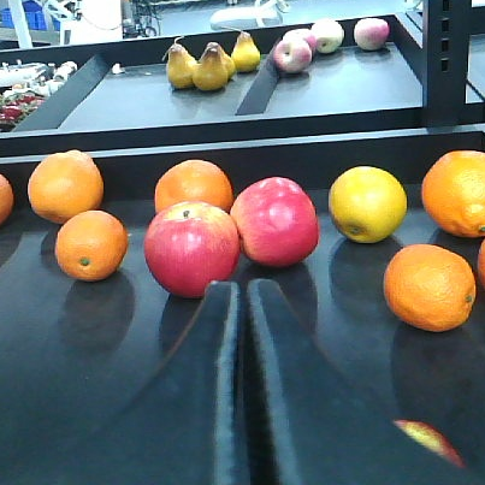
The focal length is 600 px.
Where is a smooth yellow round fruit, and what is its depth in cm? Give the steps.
Pixel: (368, 203)
Opposite edges: (329, 205), (407, 205)
Span in pixels = 407 - 329 = 78 px
Actual span: about 8.3 cm
Depth = focal length * actual span / span in pixels = 600 * 8.3 / 78 = 63.8 cm
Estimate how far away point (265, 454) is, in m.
0.077
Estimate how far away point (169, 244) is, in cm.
57.8
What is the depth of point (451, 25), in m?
0.742
